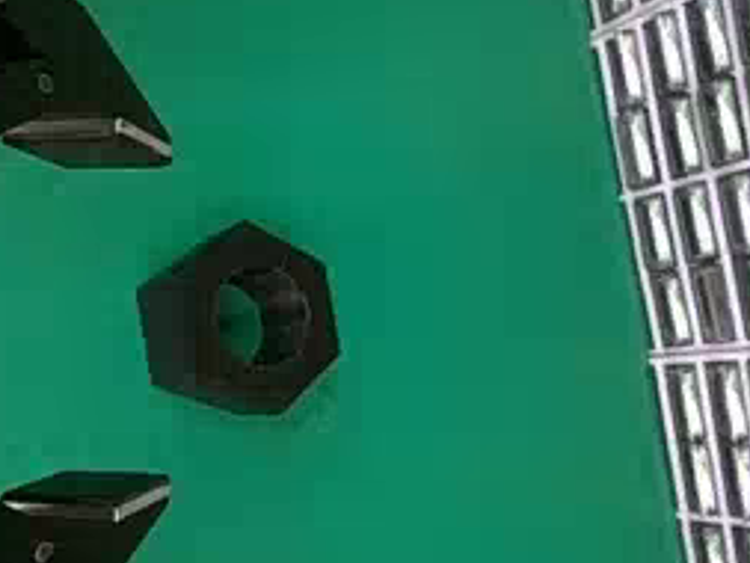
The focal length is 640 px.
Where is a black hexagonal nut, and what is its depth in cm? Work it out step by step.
Location: (247, 259)
Edge pixels: (147, 337), (331, 306)
Span in the image = √((331 - 147)² + (337 - 306)²) = 187 px
Actual span ≈ 9.2 cm
Distance from the camera = focal length · actual span / span in the image = 640 · 9.2 / 187 = 31.5 cm
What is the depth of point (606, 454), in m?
0.583
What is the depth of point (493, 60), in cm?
53.7
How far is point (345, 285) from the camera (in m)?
0.408
